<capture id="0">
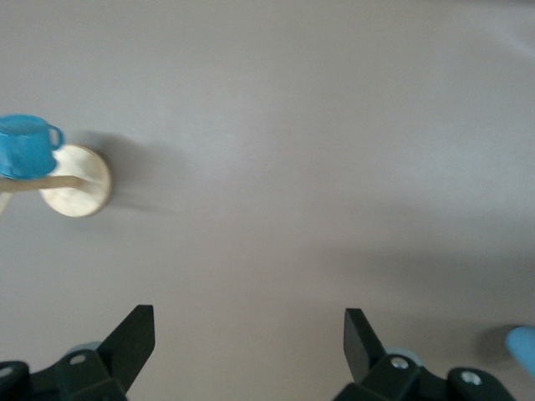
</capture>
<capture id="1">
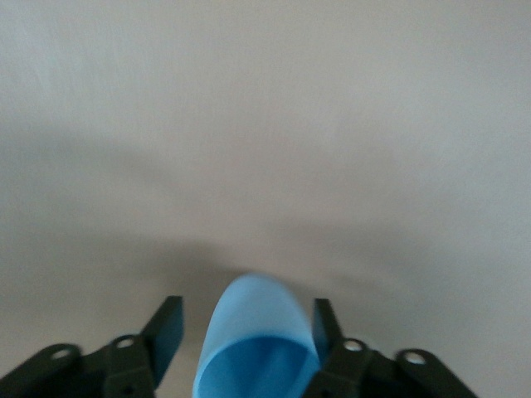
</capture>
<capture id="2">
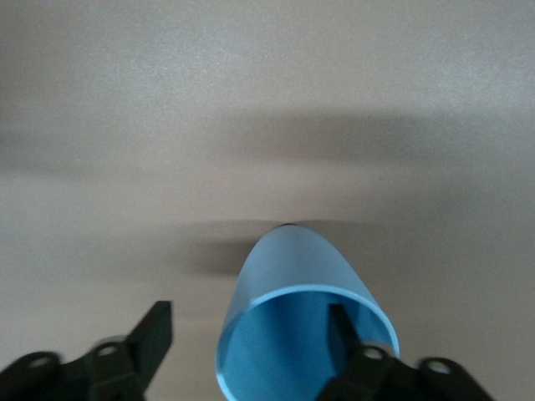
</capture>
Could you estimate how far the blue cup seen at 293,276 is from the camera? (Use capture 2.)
14 cm
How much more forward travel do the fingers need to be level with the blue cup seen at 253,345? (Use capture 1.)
7 cm
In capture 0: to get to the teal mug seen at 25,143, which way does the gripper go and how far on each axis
left 32 cm; up 12 cm; forward 27 cm
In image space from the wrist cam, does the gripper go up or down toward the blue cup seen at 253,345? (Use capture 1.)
down
